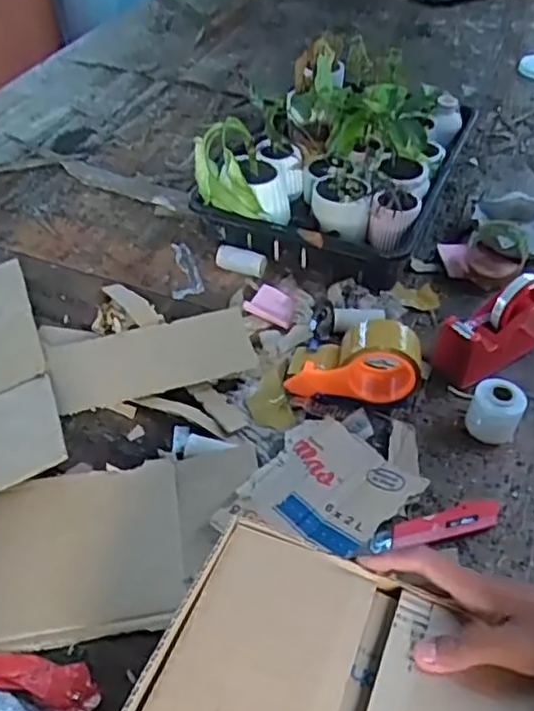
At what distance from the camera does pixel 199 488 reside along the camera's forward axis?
732mm

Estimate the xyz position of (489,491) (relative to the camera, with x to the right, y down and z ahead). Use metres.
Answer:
(0.248, 0.152, 0.765)

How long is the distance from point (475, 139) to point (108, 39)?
85.0 cm

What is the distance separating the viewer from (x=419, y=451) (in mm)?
799

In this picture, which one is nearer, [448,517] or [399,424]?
[448,517]

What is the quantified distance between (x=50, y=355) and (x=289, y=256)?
0.373m

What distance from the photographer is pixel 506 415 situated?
77.1 cm

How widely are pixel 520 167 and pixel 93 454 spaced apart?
92.9 cm

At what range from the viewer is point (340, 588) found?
48.3 centimetres

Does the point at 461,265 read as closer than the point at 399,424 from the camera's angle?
No

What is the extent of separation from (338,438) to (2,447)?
1.228ft

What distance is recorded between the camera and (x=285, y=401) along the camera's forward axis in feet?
2.746

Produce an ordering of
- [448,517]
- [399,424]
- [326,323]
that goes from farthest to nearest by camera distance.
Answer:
[326,323]
[399,424]
[448,517]

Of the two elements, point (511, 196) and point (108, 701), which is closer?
point (108, 701)

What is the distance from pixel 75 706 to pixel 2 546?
183 mm

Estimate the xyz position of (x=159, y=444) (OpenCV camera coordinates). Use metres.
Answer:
(-0.126, 0.105, 0.806)

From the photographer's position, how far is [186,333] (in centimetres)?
89.2

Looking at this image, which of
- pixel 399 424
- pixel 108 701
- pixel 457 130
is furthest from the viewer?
pixel 457 130

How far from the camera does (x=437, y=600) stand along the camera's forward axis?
1.565ft

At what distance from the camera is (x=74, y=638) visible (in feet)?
2.082

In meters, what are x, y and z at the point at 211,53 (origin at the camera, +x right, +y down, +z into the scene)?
(-0.124, -0.672, 1.559)

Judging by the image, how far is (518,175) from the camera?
1.226 meters

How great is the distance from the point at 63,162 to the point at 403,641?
3.417ft
